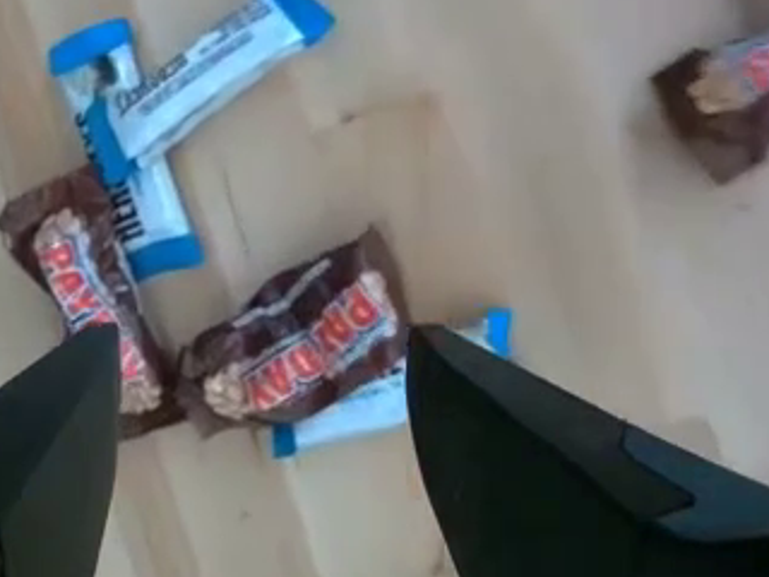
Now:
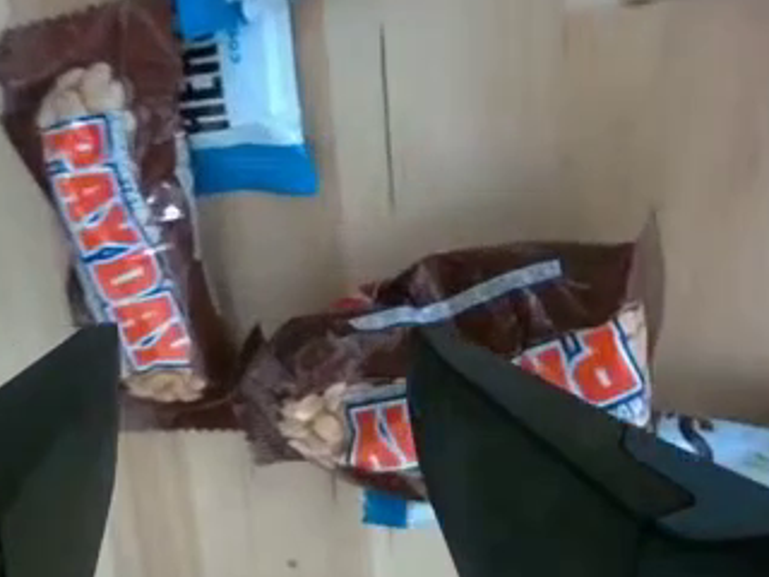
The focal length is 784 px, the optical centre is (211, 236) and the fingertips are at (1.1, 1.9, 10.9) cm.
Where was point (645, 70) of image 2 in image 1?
[359, 153]
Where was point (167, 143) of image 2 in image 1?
[110, 247]
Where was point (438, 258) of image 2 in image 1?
[275, 277]
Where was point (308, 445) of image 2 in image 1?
[225, 407]
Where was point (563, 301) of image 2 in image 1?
[334, 279]
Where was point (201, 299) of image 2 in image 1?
[148, 337]
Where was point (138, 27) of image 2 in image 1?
[83, 184]
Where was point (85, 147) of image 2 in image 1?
[63, 257]
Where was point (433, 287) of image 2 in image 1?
[274, 292]
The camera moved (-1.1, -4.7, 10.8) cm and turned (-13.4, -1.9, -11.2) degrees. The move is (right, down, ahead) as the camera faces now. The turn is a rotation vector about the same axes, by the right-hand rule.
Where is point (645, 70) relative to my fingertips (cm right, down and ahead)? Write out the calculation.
Match in image 1: (359, 153)
Lens distortion: small
Without the rotation = (359, 153) rotated by (13.4, 1.9, 11.2) degrees = (427, -5)
Disparity in x = 427 − 645 = -218 px
Pixels from centre = 427 − 211 = 216 px
Depth = (focal length × move right − pixels from centre × move ahead) ÷ disparity = (784 × (-1.1) − 216 × 10.8) ÷ (-218) = (-862.4 − 2332.8) ÷ (-218) = -3195.2 ÷ (-218) = 14.7 cm
Right of the camera = (x − centre x) × depth ÷ focal length = (645 − 211) × 14.7 ÷ 784 = 8.1 cm
Down from the camera = (y − centre y) × depth ÷ focal length = (70 − 236) × 14.7 ÷ 784 = -3.1 cm
From the fingertips = (right, down, depth) − fingertips = (8.1, -3.1, 14.7) − (1.1, 1.9, 10.9) = (7.0, -5.0, 3.8) cm
Is that point where the fingertips would close? no
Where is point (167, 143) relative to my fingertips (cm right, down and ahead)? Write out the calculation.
Match in image 1: (110, 247)
Lens distortion: small
Without the rotation = (110, 247) rotated by (13.4, 1.9, 11.2) degrees = (152, 44)
Disparity in y = 44 − 143 = -99 px
Pixels from centre = 44 − 236 = -192 px
Depth = (focal length × move down − pixels from centre × move ahead) ÷ disparity = (784 × (-4.7) − (-192) × 10.8) ÷ (-99) = (-3684.8 − (-2073.6)) ÷ (-99) = -1611.2 ÷ (-99) = 16.3 cm
Right of the camera = (x − centre x) × depth ÷ focal length = (167 − 211) × 16.3 ÷ 784 = -0.9 cm
Down from the camera = (y − centre y) × depth ÷ focal length = (143 − 236) × 16.3 ÷ 784 = -1.9 cm
From the fingertips = (right, down, depth) − fingertips = (-0.9, -1.9, 16.3) − (1.1, 1.9, 10.9) = (-2.0, -3.8, 5.4) cm
Is that point where the fingertips would close? no
